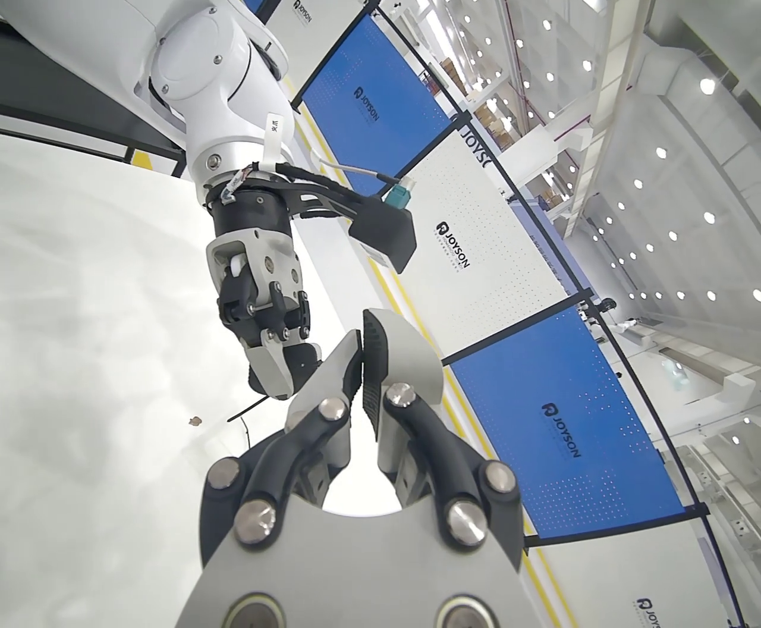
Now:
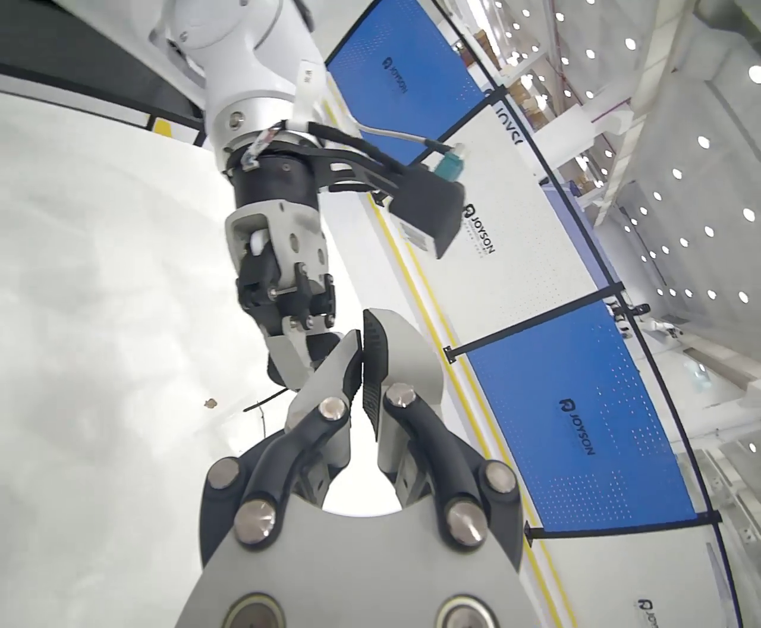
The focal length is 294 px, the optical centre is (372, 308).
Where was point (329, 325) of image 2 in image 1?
[304, 336]
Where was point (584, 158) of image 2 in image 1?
[550, 174]
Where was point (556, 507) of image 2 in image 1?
[548, 513]
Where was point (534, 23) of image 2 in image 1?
[495, 50]
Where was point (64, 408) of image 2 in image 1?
[53, 429]
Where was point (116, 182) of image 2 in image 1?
[99, 213]
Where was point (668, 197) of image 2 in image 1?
[631, 206]
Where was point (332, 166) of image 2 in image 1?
[301, 197]
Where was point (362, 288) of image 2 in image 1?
[345, 306]
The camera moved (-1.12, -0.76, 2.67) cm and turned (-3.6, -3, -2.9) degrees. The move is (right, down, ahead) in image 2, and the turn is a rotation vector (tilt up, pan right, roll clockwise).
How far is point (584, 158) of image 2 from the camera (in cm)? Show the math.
In image 1: (550, 174)
Lens distortion: too large to triangulate
Depth: about 411.5 cm
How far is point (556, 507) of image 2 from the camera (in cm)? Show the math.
In image 1: (548, 513)
Lens distortion: too large to triangulate
Depth: about 182.1 cm
